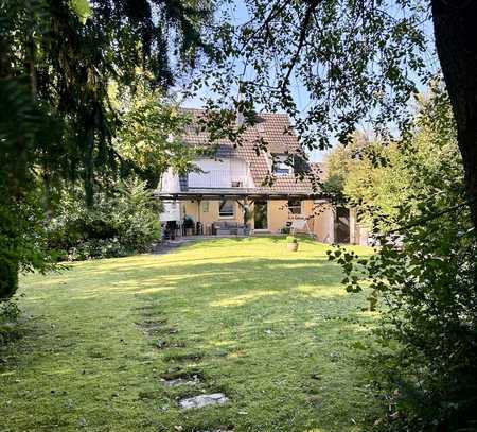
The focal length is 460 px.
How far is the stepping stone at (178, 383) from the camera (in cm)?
436.1
